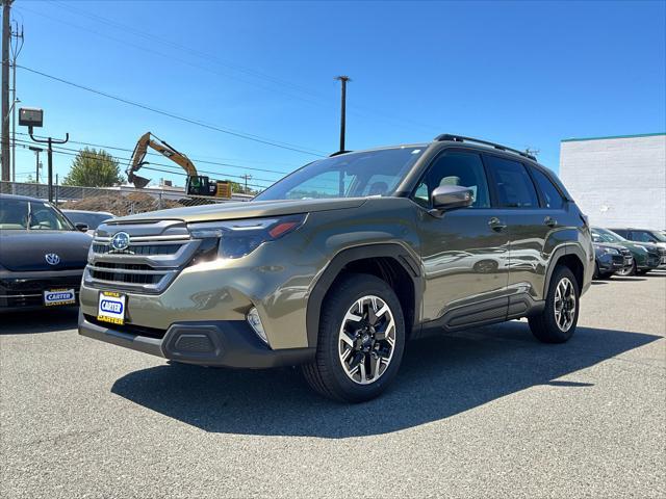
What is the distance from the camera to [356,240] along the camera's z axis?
3.47 m

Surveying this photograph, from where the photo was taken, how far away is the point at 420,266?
3875 millimetres

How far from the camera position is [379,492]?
2393 mm

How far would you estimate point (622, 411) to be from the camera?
11.8ft

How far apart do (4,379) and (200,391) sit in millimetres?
1499

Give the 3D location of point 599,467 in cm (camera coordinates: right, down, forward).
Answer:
(135, 110, 273)

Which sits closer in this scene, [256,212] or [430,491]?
[430,491]

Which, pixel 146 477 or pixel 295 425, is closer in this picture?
pixel 146 477

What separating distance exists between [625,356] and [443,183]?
273cm

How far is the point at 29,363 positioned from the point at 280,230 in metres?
2.78

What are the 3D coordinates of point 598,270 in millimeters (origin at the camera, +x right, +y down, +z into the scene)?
(7572, 608, 15391)

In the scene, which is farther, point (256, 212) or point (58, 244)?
point (58, 244)

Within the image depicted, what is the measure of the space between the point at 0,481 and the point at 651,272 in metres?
22.8

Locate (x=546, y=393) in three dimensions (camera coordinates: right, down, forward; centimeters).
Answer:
(155, 105, 392)

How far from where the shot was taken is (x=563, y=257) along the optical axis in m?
5.73

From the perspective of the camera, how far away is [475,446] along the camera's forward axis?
9.61ft

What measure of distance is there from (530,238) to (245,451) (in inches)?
136

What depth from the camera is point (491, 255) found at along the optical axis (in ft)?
14.8

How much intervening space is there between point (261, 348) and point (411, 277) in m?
1.30

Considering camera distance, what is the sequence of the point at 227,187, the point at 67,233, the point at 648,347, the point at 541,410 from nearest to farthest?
1. the point at 541,410
2. the point at 648,347
3. the point at 67,233
4. the point at 227,187

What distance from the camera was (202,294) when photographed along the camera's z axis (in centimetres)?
305

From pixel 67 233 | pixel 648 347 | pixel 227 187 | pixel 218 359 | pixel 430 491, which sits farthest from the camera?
pixel 227 187

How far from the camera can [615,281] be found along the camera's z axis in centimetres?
1568
